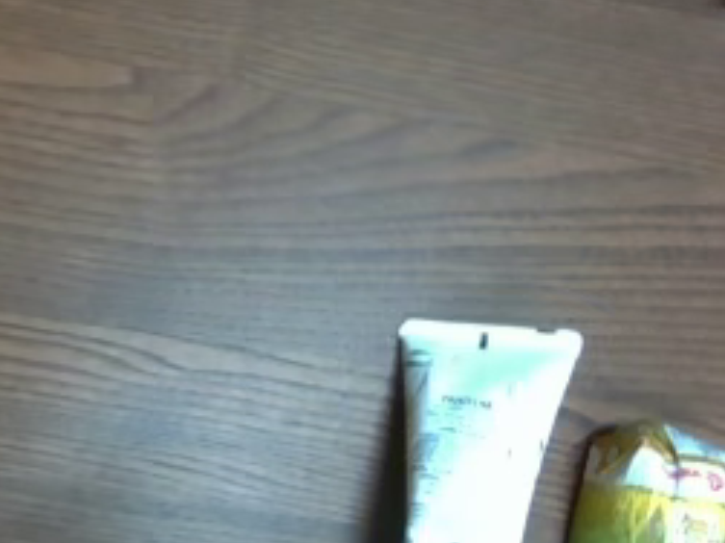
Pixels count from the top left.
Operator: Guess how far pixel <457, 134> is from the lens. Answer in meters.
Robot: 0.476 m
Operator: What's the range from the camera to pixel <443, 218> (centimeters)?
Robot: 46.5 cm
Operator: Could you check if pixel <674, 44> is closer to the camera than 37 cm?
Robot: no
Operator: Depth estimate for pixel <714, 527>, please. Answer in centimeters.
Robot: 42.4 cm
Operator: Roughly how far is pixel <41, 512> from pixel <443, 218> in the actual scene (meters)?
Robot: 0.231 m
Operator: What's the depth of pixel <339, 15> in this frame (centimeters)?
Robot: 46.8 cm
